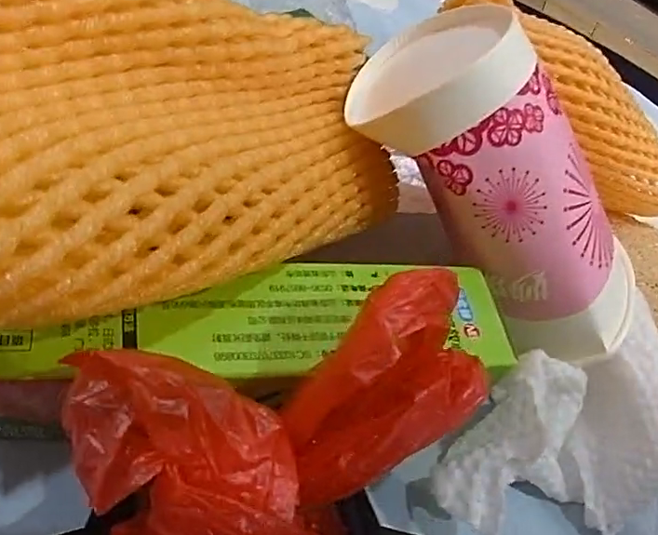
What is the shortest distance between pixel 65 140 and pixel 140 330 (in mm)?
41

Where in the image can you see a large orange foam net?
(61, 143)

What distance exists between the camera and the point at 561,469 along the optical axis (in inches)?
5.63

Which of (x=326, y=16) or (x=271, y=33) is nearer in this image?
(x=271, y=33)

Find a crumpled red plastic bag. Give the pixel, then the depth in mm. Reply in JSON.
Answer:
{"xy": [229, 478], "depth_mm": 82}

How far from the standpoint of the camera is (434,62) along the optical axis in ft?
0.415

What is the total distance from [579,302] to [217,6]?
10.9cm

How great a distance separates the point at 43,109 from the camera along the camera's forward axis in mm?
74

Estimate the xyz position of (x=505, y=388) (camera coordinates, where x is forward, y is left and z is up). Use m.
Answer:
(0.122, -0.040, -0.026)

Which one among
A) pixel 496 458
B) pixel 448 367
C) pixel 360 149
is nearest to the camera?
pixel 448 367

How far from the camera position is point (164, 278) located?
88 mm

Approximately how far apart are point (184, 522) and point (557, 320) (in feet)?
0.338

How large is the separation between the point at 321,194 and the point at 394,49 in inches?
2.10

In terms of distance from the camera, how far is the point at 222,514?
0.261 feet

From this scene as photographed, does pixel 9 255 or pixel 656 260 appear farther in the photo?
pixel 656 260

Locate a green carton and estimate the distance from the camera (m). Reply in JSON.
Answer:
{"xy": [6, 357], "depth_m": 0.091}

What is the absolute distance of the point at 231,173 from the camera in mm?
100

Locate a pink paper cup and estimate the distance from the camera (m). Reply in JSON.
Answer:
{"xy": [517, 171], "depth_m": 0.122}

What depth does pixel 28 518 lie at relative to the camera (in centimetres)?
10.5

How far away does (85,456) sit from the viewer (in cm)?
8.0

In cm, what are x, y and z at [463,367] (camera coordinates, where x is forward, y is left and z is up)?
(9.2, -2.2, -1.6)
